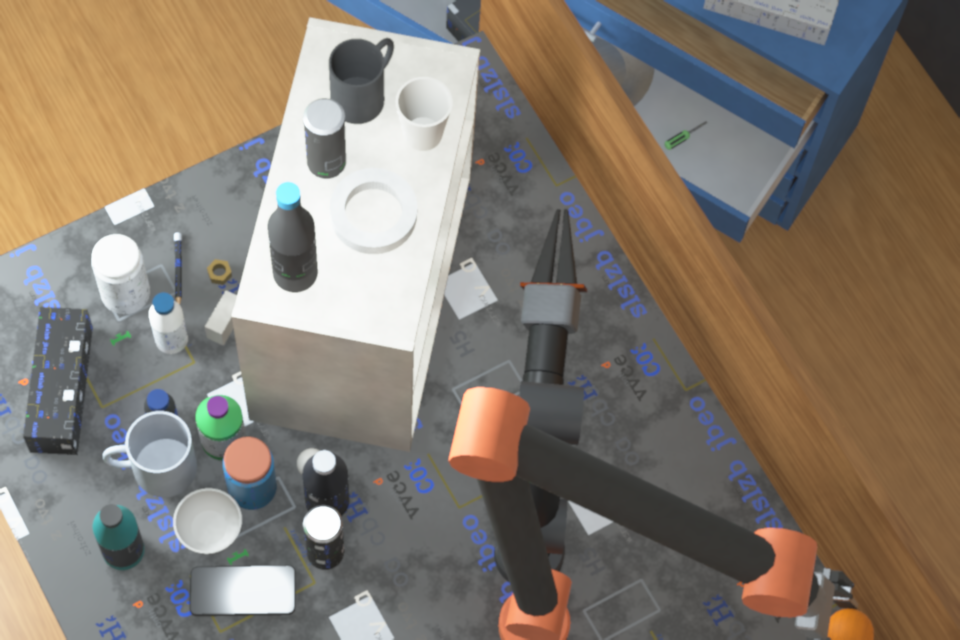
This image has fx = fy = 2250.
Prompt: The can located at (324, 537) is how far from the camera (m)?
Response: 3.05 meters

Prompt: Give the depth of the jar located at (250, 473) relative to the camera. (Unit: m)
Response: 3.09 meters

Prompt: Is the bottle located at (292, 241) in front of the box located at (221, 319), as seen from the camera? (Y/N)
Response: Y

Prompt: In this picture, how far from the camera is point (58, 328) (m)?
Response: 3.22 meters

